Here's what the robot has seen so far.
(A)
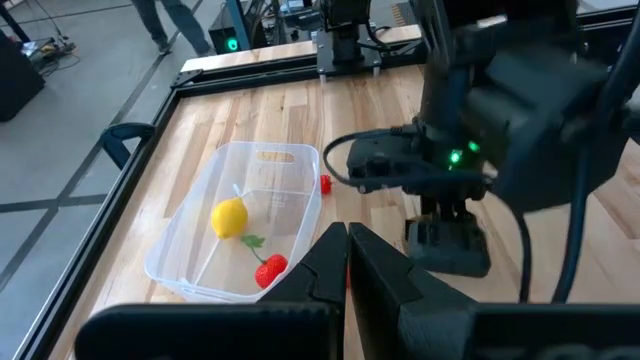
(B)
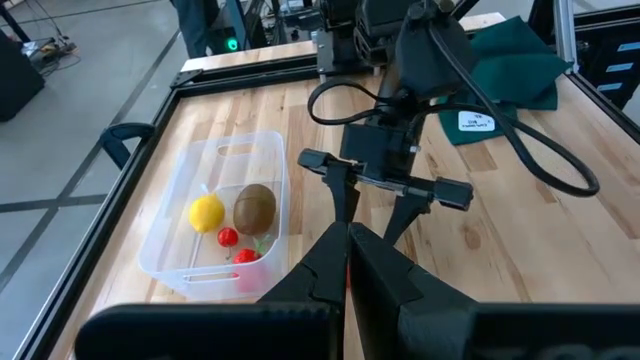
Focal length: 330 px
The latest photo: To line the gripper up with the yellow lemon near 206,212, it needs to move 163 mm left.
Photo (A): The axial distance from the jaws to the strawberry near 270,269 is 222 mm.
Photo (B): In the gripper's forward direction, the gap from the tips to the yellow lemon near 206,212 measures 288 mm.
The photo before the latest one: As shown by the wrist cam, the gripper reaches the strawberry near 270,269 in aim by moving down.
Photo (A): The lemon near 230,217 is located 335 mm from the end effector's fingertips.
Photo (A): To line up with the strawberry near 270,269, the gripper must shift left.
